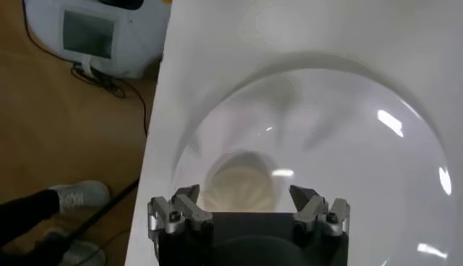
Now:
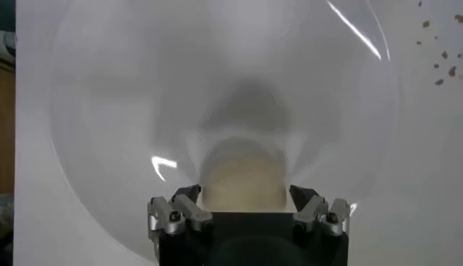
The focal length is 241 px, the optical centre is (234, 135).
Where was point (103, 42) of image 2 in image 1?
[215, 148]
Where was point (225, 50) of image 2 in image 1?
[307, 160]
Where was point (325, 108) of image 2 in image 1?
[385, 217]
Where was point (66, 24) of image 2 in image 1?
[193, 136]
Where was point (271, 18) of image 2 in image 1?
[350, 139]
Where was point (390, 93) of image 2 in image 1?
[447, 215]
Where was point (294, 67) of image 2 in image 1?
[363, 180]
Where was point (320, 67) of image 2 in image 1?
[385, 183]
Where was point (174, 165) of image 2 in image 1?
hidden
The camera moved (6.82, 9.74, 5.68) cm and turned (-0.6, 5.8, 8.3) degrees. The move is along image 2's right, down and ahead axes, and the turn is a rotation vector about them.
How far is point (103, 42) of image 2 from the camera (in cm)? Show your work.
In image 1: (215, 148)
Lens distortion: small
With the camera's turn undone = (215, 148) rotated by (0.6, -5.8, -8.3) degrees = (192, 150)
Disparity in y = 150 - 42 = 108 px
Pixels from centre = 150 - 135 = 15 px
Depth = (focal length * move down - pixels from centre * move ahead) / disparity = (241 * 9.74 - 15 * 5.68) / 108 = (2347.34 - 85.2) / 108 = 2262.14 / 108 = 20.9 cm
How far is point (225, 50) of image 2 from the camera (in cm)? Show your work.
In image 1: (307, 160)
Lens distortion: small
With the camera's turn undone = (307, 160) rotated by (0.6, -5.8, -8.3) degrees = (284, 148)
Disparity in y = 148 - 50 = 98 px
Pixels from centre = 148 - 135 = 13 px
Depth = (focal length * move down - pixels from centre * move ahead) / disparity = (241 * 9.74 - 13 * 5.68) / 98 = (2347.34 - 73.84) / 98 = 2273.5 / 98 = 23.2 cm
